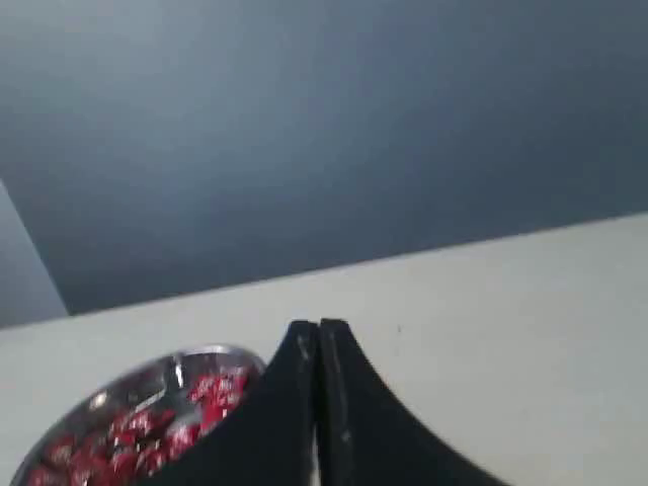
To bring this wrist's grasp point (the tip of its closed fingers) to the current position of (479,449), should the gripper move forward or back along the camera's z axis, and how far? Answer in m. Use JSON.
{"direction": "forward", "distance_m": 0.255}

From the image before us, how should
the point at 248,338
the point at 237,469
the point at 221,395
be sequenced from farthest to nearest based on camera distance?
the point at 248,338 → the point at 221,395 → the point at 237,469

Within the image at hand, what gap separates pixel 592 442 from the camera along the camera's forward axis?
0.355 metres

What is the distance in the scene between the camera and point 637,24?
70.0 centimetres

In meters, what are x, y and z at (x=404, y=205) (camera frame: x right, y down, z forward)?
(0.137, -0.030, 0.833)

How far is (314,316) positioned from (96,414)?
0.255 meters

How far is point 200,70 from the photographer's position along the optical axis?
0.781m

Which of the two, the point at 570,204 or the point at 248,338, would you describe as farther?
the point at 570,204

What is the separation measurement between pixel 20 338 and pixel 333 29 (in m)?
0.681

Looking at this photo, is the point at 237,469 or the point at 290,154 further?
the point at 290,154

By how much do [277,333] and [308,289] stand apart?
0.347 ft

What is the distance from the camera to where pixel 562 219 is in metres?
0.818

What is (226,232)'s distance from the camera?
885 millimetres

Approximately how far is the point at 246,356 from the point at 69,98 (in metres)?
0.565

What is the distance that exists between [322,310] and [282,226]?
27.2 cm

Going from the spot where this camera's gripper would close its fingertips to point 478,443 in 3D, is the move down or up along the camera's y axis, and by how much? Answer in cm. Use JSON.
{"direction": "down", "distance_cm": 13.5}

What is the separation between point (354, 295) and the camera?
64.0cm

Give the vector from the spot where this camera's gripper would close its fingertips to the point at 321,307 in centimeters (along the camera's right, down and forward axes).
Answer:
(-0.1, 7.5, 51.4)

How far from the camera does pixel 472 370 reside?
0.457 meters

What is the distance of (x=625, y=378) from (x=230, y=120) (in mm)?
633

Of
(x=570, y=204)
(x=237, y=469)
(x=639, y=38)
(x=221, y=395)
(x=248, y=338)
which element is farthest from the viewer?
(x=570, y=204)

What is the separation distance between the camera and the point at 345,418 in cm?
7.6

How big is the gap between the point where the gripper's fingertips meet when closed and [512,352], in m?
0.396

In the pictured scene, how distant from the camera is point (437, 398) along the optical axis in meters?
0.434

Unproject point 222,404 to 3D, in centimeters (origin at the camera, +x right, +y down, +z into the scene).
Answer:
(-9.6, 17.4, 48.0)

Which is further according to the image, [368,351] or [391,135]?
[391,135]

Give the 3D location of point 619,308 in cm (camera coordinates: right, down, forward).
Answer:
(28.4, 8.2, 48.3)
